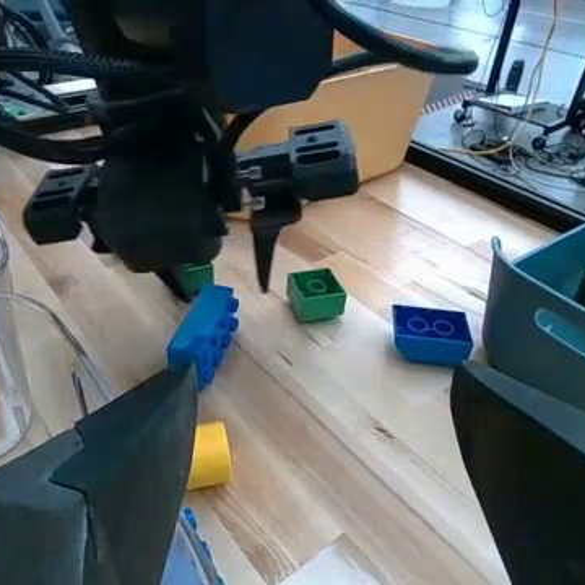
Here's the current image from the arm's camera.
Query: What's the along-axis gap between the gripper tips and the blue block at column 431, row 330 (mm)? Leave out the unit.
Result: 205
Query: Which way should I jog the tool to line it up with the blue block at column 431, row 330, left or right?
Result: right
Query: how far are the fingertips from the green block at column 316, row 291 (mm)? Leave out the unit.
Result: 247
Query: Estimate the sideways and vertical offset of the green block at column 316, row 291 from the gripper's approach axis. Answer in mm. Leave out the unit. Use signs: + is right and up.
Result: (18, -67)
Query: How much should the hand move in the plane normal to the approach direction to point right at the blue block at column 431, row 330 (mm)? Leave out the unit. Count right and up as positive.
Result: (88, -81)
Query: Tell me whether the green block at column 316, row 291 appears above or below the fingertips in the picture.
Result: above
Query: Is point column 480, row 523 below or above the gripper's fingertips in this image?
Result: below
